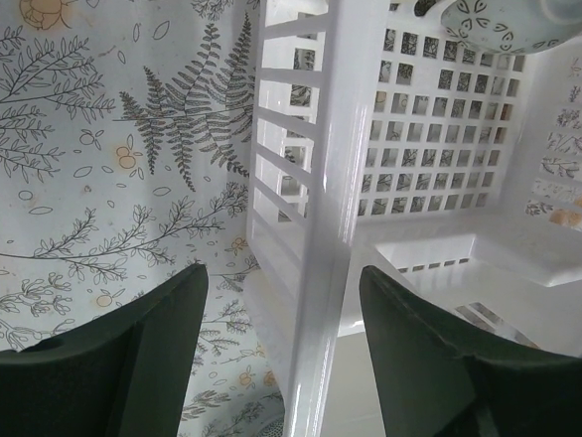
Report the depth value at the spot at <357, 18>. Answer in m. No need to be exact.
0.10
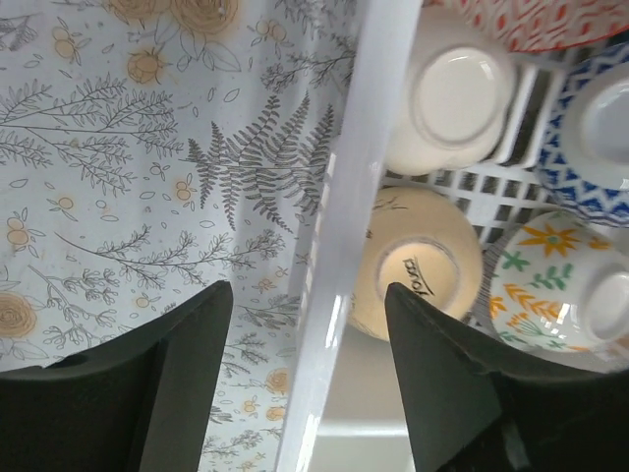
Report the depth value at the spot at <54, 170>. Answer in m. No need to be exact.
0.25
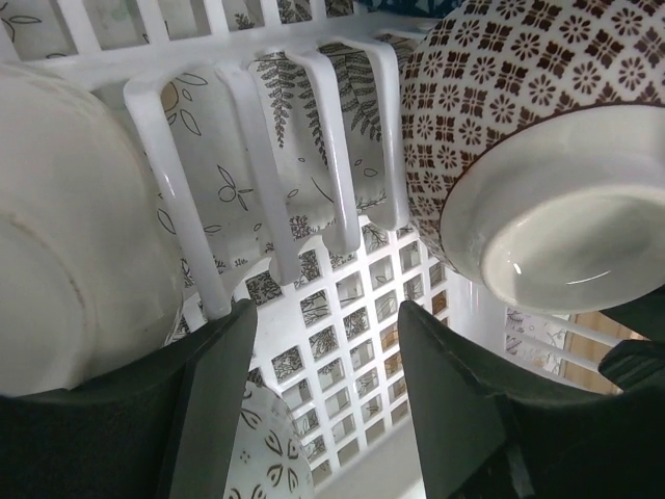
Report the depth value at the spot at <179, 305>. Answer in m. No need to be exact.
0.10
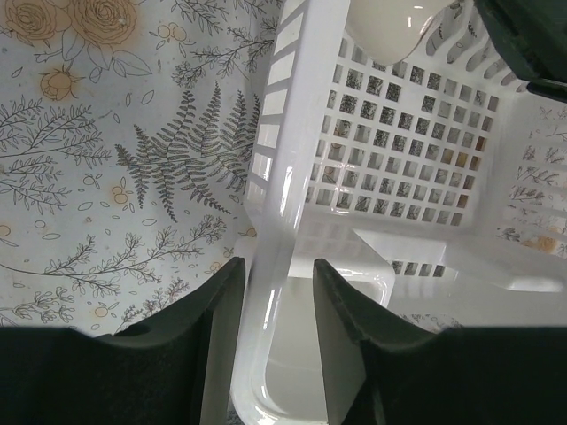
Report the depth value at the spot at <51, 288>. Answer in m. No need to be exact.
0.25
